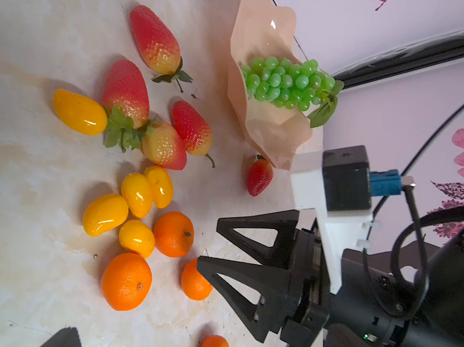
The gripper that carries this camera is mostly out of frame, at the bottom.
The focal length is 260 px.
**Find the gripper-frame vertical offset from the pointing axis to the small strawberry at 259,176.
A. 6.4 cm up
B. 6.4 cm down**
B.

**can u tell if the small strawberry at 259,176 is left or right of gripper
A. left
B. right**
B.

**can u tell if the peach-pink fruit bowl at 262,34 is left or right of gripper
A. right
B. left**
A.

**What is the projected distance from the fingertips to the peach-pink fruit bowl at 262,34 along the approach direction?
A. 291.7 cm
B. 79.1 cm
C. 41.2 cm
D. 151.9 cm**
C.

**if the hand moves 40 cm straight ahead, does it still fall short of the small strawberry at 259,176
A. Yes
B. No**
B.

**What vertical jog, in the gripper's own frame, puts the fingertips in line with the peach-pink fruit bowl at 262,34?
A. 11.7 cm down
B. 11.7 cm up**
B.

